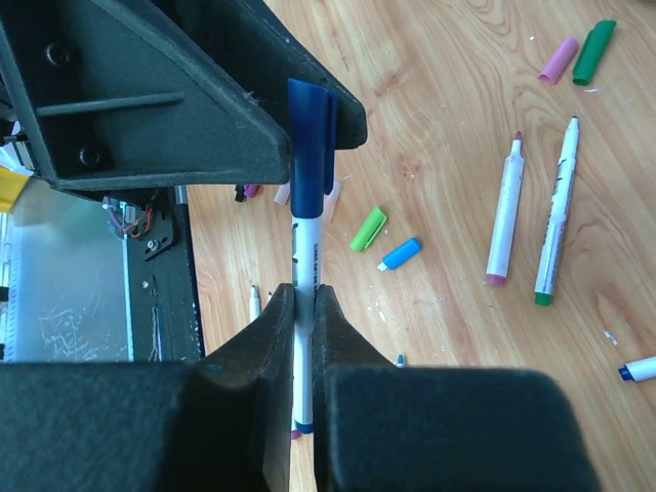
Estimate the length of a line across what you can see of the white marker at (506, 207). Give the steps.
Actual size ≈ 11.3 cm
Opposite edges: (494, 285), (519, 132)
Apparent size = √((519 − 494)² + (285 − 132)²) = 155 px
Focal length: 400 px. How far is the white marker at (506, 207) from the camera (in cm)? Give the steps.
Distance from the camera = focal length × actual size / apparent size = 400 × 11.3 / 155 = 29.2 cm
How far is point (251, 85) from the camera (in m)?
0.143
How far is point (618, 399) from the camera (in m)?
0.230
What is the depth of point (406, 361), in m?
0.304
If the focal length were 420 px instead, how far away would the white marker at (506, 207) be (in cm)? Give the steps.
Distance from the camera = focal length × actual size / apparent size = 420 × 11.3 / 155 = 30.6 cm
